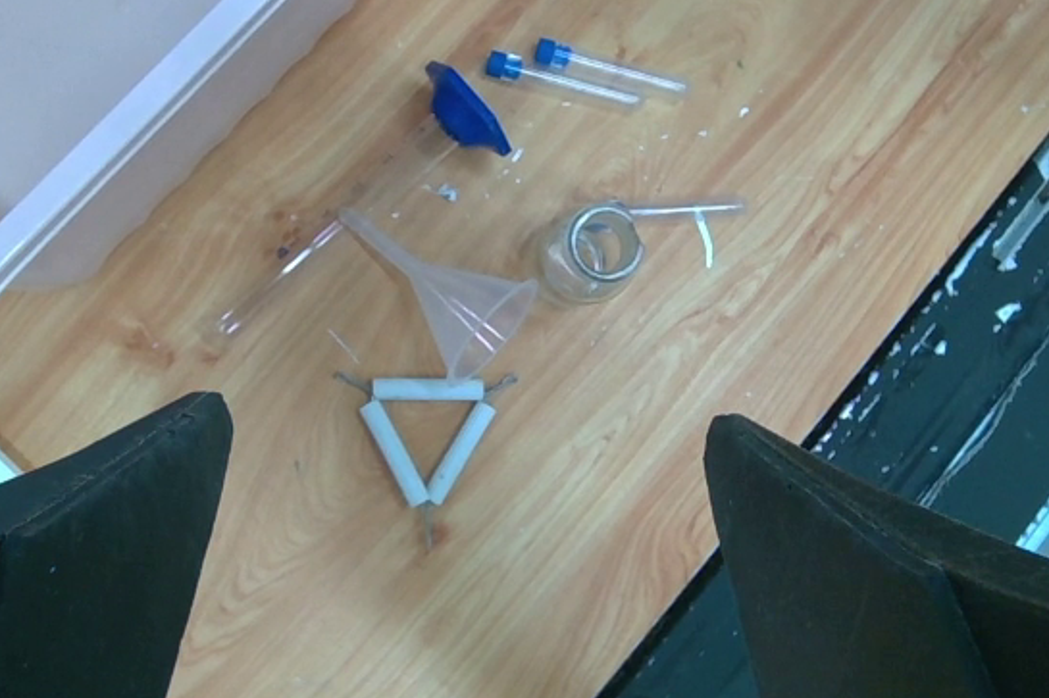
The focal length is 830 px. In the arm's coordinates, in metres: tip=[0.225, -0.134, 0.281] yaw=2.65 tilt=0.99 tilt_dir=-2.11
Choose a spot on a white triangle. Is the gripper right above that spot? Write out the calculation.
White triangle: at (424, 393)
Where the gripper would land: (429, 413)
Offset right in the picture ≈ -0.003 m
Offset up in the picture ≈ 0.010 m
Picture right, in the arm's axes = (cos(yaw), sin(yaw)) = (cos(2.65), sin(2.65)) = (-0.882, 0.472)
Picture up, in the arm's axes = (-sin(yaw), cos(yaw)) = (-0.472, -0.882)
Move = offset right · picture right + offset up · picture up = -0.003 · (-0.882, 0.472) + 0.010 · (-0.472, -0.882) = (-0.002, -0.010) m
Target = tip + move = (0.225, -0.134) + (-0.002, -0.010) = (0.223, -0.144) m
Distance to move = √((-0.002)² + (-0.010)²) = 0.010 m
Lined up (within 0.02 m)? 0.010 < 0.02, so yes
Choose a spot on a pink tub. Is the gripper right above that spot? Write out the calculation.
Pink tub: at (195, 79)
Where the gripper would land: (429, 413)
Offset right in the picture ≈ -0.085 m
Offset up in the picture ≈ 0.110 m
Picture right, in the arm's axes = (cos(yaw), sin(yaw)) = (cos(2.65), sin(2.65)) = (-0.882, 0.472)
Picture up, in the arm's axes = (-sin(yaw), cos(yaw)) = (-0.472, -0.882)
Move = offset right · picture right + offset up · picture up = -0.085 · (-0.882, 0.472) + 0.110 · (-0.472, -0.882) = (0.023, -0.137) m
Target = tip + move = (0.225, -0.134) + (0.023, -0.137) = (0.248, -0.271) m
Distance to move = √(0.023² + (-0.137)²) = 0.139 m
Lined up (within 0.02 m)? 0.139 ≥ 0.02, so no
